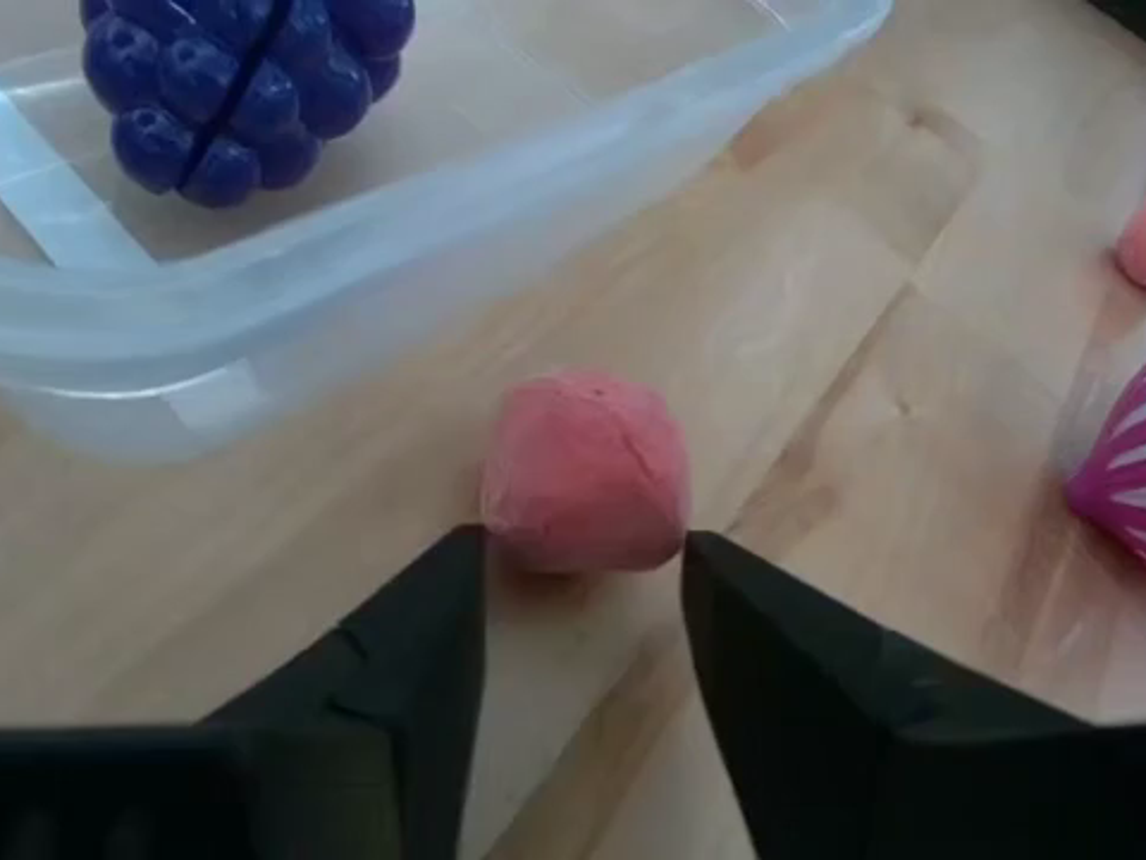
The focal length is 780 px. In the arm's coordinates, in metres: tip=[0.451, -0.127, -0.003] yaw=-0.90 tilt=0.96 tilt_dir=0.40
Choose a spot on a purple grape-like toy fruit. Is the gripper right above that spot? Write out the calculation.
Purple grape-like toy fruit: at (235, 82)
Going straight down, the gripper lands at: (591, 571)
Gap right in the image ≈ -0.060 m
Gap up in the image ≈ 0.058 m
Image right, in the arm's axes = (cos(yaw), sin(yaw)) = (cos(-0.90), sin(-0.90)) = (0.622, -0.783)
Image up, in the arm's axes = (-sin(yaw), cos(yaw)) = (0.783, 0.622)
Move = gap right × image right + gap up × image up = -0.060 × (0.622, -0.783) + 0.058 × (0.783, 0.622) = (0.008, 0.083) m
New position = tip + move = (0.451, -0.127) + (0.008, 0.083) = (0.459, -0.044) m
Distance to move = √(0.008² + 0.083²) = 0.083 m
Lined up (within 0.02 m)? 0.083 ≥ 0.02, so no
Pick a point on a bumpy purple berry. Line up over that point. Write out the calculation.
Bumpy purple berry: at (149, 134)
Going straight down, the gripper lands at: (591, 571)
Gap right in the image ≈ -0.071 m
Gap up in the image ≈ 0.054 m
Image right, in the arm's axes = (cos(yaw), sin(yaw)) = (cos(-0.90), sin(-0.90)) = (0.622, -0.783)
Image up, in the arm's axes = (-sin(yaw), cos(yaw)) = (0.783, 0.622)
Move = gap right × image right + gap up × image up = -0.071 × (0.622, -0.783) + 0.054 × (0.783, 0.622) = (-0.002, 0.089) m
New position = tip + move = (0.451, -0.127) + (-0.002, 0.089) = (0.449, -0.038) m
Distance to move = √((-0.002)² + 0.089²) = 0.089 m
Lined up before moving (within 0.02 m)? 0.089 ≥ 0.02, so no
